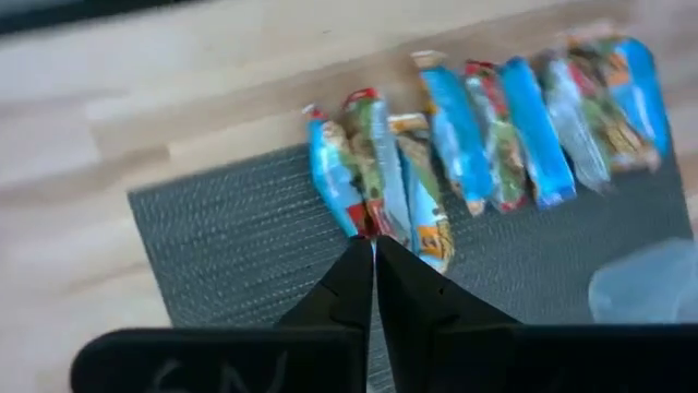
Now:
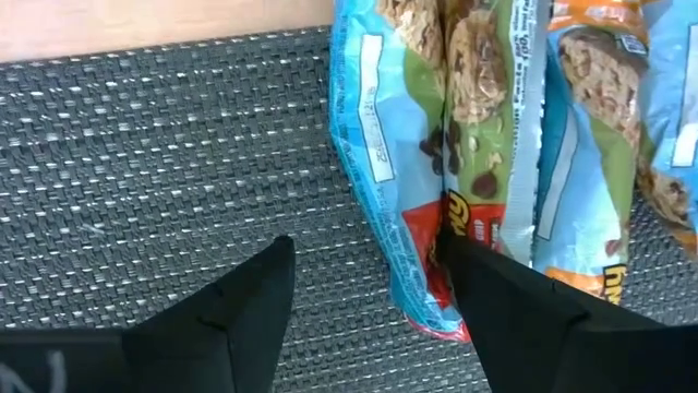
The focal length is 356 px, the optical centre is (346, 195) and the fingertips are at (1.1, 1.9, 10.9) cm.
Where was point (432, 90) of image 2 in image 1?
[351, 161]
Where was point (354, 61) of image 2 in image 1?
[319, 156]
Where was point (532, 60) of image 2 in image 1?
[386, 145]
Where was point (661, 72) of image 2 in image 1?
[441, 141]
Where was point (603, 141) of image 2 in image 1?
[418, 171]
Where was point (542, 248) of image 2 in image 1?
[412, 218]
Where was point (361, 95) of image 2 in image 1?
[324, 167]
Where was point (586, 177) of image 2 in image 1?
[418, 185]
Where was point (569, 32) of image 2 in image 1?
[396, 133]
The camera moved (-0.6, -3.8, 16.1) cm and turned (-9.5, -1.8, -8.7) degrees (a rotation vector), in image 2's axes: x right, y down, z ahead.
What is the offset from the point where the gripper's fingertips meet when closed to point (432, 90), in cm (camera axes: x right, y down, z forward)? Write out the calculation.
Match in image 1: (351, 161)
Lens distortion: small
With the camera's turn undone = (351, 161) rotated by (9.5, 1.8, 8.7) degrees = (372, 102)
Shift in x = 372 - 432 = -60 px
Pixels from centre = 372 - 346 = 26 px
Depth = (focal length * move right - pixels from centre * move ahead) / shift = (356 * (-0.6) - 26 * 16.1) / (-60) = (-213.6 - 418.6) / (-60) = -632.2 / (-60) = 10.5 cm
Right of the camera = (x - centre x) * depth / focal length = (432 - 346) * 10.5 / 356 = 2.5 cm
Down from the camera = (y - centre y) * depth / focal length = (90 - 195) * 10.5 / 356 = -3.1 cm
Offset = (right, down, depth) - fingertips = (2.5, -3.1, 10.5) - (1.1, 1.9, 10.9) = (1.4, -5.0, -0.4) cm
Is that point where the fingertips would close? no
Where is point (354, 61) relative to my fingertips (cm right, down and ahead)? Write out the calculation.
Match in image 1: (319, 156)
Lens distortion: small
With the camera's turn undone = (319, 156) rotated by (9.5, 1.8, 8.7) degrees = (340, 92)
Shift in y = 92 - 61 = 31 px
Pixels from centre = 92 - 195 = -103 px
Depth = (focal length * move down - pixels from centre * move ahead) / shift = (356 * (-3.8) - (-103) * 16.1) / 31 = (-1352.8 - (-1658.3)) / 31 = 305.5 / 31 = 9.9 cm
Right of the camera = (x - centre x) * depth / focal length = (354 - 346) * 9.9 / 356 = 0.2 cm
Down from the camera = (y - centre y) * depth / focal length = (61 - 195) * 9.9 / 356 = -3.7 cm
Offset = (right, down, depth) - fingertips = (0.2, -3.7, 9.9) - (1.1, 1.9, 10.9) = (-0.9, -5.6, -1.0) cm
Is that point where the fingertips would close? no
